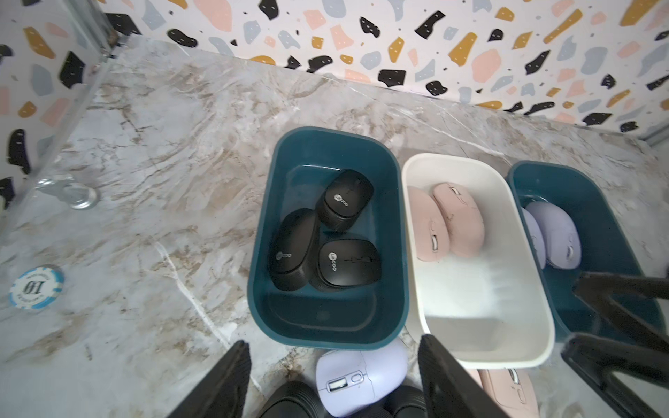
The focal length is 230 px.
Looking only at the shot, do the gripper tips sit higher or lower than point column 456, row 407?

In the shot, the gripper tips appear higher than point column 456, row 407.

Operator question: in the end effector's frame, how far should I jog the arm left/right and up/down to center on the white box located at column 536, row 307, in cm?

You'd move 24 cm to the right and 12 cm down.

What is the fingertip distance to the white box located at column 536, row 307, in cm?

roughly 31 cm

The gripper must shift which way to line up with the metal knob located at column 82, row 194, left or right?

I'm going with left.

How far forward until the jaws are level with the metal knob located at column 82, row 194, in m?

Roughly 0.20 m ahead of the tips.

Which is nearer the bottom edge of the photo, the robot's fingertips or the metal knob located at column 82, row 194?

The robot's fingertips are closer to the bottom edge than the metal knob located at column 82, row 194.

